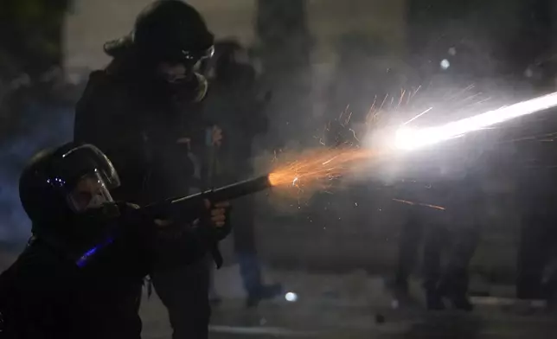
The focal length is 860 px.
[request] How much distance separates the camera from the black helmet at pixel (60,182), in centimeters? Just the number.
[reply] 275.6
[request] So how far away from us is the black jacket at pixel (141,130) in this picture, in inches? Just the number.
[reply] 120.8
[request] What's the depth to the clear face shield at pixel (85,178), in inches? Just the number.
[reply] 109.9
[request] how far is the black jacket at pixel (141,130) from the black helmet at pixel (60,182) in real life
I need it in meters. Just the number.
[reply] 0.417
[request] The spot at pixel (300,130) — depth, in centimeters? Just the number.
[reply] 307.9
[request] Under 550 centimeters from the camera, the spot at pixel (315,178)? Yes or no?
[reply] Yes
